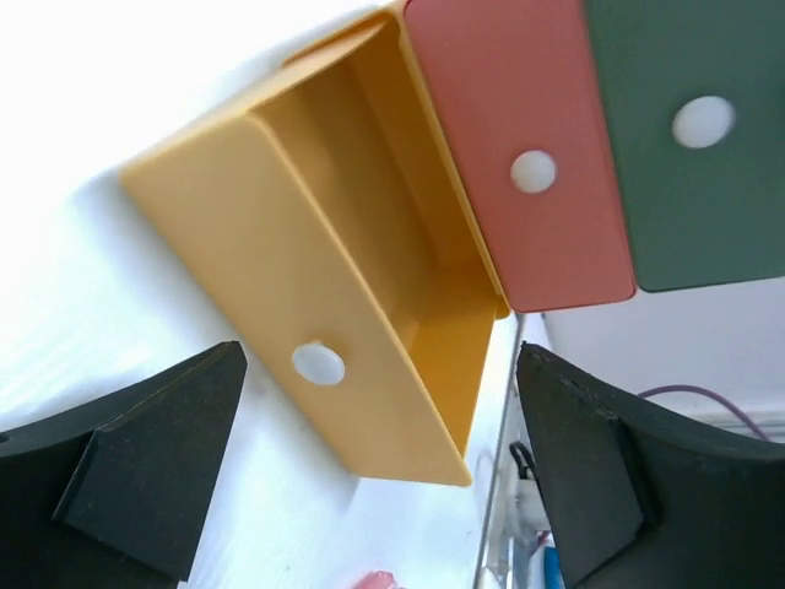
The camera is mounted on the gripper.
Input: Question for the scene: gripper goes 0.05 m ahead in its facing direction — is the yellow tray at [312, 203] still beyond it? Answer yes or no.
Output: No
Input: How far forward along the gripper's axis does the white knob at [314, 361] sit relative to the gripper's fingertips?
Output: Around 0.023 m
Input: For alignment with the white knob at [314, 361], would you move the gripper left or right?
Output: Left
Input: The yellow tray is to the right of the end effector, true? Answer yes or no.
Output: No
